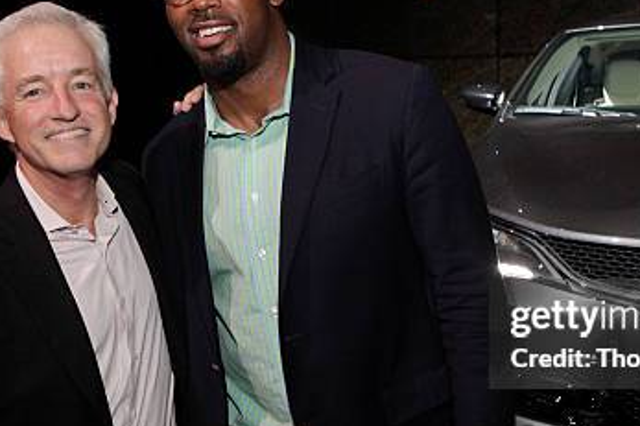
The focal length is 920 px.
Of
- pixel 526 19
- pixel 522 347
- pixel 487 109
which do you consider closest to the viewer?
pixel 522 347

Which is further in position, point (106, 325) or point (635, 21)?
point (635, 21)

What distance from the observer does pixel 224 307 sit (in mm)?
1625

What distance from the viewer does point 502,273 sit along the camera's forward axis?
9.09 ft

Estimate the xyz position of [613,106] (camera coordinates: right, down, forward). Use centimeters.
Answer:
(121, -44, 371)

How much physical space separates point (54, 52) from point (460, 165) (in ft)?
2.26

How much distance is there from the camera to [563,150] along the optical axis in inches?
125

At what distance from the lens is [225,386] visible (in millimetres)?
1614

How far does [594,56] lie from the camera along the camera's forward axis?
4.24m

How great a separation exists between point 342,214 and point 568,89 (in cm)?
292

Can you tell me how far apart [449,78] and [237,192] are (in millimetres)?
6273

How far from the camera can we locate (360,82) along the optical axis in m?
1.54

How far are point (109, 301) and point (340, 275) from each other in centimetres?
39

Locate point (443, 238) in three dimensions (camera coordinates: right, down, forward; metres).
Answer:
(0.20, 0.04, 1.46)

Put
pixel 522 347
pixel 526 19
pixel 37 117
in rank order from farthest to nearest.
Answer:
pixel 526 19
pixel 522 347
pixel 37 117

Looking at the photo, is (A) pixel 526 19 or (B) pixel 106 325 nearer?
(B) pixel 106 325

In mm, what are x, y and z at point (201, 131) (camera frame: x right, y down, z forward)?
(-214, -148, 1690)

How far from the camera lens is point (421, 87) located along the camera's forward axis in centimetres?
150

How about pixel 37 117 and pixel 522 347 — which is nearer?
pixel 37 117

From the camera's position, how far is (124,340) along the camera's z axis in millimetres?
1561

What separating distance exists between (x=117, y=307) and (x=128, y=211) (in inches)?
8.6

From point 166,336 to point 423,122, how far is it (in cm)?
60

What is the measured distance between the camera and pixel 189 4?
156 cm
